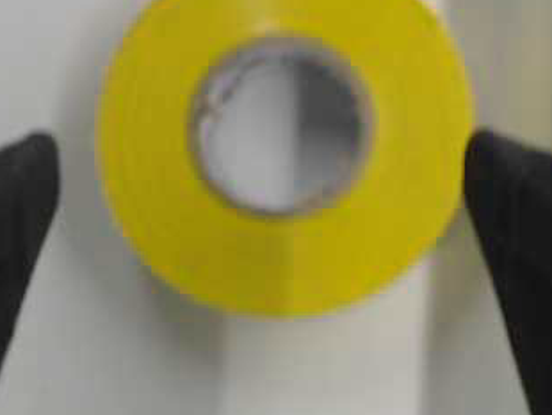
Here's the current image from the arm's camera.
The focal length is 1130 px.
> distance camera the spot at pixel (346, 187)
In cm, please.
21.7 cm
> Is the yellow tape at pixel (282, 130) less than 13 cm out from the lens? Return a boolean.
False
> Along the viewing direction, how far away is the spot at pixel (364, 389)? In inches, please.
9.2 in
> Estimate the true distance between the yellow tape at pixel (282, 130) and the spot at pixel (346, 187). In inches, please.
0.9 in
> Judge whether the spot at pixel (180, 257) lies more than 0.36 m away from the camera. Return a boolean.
False
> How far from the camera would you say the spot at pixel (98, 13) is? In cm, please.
24.8 cm
